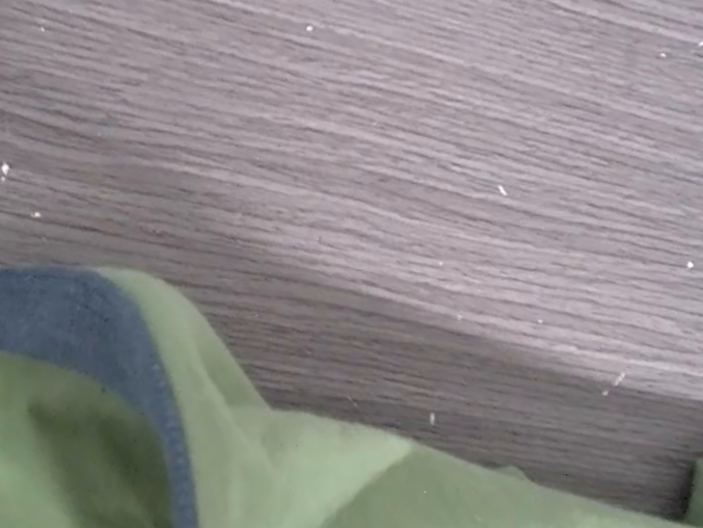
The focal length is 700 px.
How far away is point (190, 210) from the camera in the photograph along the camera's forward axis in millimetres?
173

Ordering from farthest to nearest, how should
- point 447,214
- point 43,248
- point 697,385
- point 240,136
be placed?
point 697,385 > point 447,214 > point 240,136 > point 43,248

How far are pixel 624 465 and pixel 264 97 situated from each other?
14.1 centimetres

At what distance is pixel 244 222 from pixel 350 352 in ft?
0.140

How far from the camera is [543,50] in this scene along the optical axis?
221 mm

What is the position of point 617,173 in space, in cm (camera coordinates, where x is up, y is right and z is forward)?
(2.4, 7.0, 23.0)

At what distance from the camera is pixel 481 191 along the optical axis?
8.26 inches

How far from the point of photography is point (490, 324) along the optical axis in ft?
0.687

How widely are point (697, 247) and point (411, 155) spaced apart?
94mm

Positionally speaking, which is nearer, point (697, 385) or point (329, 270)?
point (329, 270)

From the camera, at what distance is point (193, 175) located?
17.4 centimetres

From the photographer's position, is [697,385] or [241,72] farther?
[697,385]

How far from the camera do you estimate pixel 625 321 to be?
22.9 cm

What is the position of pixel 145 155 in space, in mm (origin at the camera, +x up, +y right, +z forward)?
(26, -51, 168)

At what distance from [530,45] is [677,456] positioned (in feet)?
0.389

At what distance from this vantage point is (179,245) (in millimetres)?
171

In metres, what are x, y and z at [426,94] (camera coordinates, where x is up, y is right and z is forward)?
(0.043, 0.017, 0.204)

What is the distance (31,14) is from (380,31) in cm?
9.2

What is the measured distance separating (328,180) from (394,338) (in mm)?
43

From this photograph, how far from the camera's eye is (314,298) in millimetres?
187

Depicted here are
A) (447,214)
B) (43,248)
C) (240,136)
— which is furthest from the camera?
(447,214)

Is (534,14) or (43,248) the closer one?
(43,248)

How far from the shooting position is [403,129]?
0.657 feet
